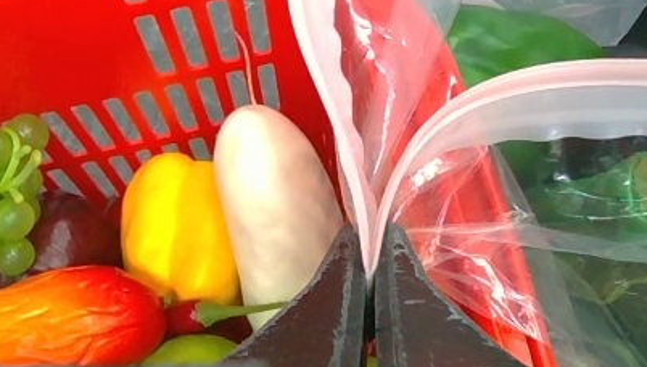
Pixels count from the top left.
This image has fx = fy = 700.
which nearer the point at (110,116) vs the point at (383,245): The point at (383,245)
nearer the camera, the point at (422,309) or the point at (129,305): The point at (422,309)
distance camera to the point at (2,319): 30.0 cm
